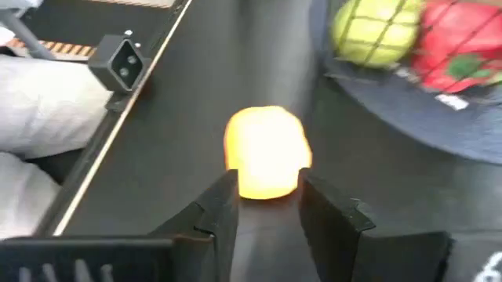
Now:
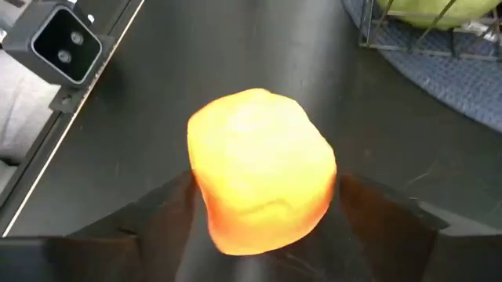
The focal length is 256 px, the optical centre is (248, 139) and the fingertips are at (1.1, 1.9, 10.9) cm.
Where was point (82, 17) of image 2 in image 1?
[134, 45]
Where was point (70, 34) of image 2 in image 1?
[128, 57]
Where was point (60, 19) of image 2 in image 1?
[124, 47]
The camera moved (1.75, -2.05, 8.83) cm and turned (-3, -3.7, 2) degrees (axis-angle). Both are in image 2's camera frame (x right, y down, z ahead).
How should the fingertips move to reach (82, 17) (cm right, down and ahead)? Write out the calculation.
In image 1: (134, 45)
Lens distortion: small
Corrected for the turn = (134, 45) rotated by (3, 3.7, -2) degrees = (148, 36)
Parallax in x = 148 - 82 = 66 px
Pixels from centre = 148 - 248 = -100 px
Depth = (focal length · move right - pixels from centre · move ahead) / parallax = (256 · 1.75 - (-100) · 8.83) / 66 = (448 - (-883)) / 66 = 1331 / 66 = 20.2 cm
Right of the camera ≈ -13.3 cm
Down from the camera ≈ -9.8 cm
From the fingertips = (right, down, depth) - fingertips = (-13.3, -9.8, 20.2) - (1.1, 1.9, 10.9) = (-14.4, -11.7, 9.3) cm
Would closing now pinch that exact spot? no
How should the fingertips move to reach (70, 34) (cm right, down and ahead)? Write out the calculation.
In image 1: (128, 57)
Lens distortion: small
Corrected for the turn = (128, 57) rotated by (3, 3.7, -2) degrees = (143, 48)
Parallax in x = 143 - 70 = 73 px
Pixels from centre = 143 - 248 = -105 px
Depth = (focal length · move right - pixels from centre · move ahead) / parallax = (256 · 1.75 - (-105) · 8.83) / 73 = (448 - (-927.15)) / 73 = 1375.15 / 73 = 18.8 cm
Right of the camera ≈ -13.2 cm
Down from the camera ≈ -7.8 cm
From the fingertips = (right, down, depth) - fingertips = (-13.2, -7.8, 18.8) - (1.1, 1.9, 10.9) = (-14.3, -9.7, 7.9) cm
Would closing now pinch that exact spot? no
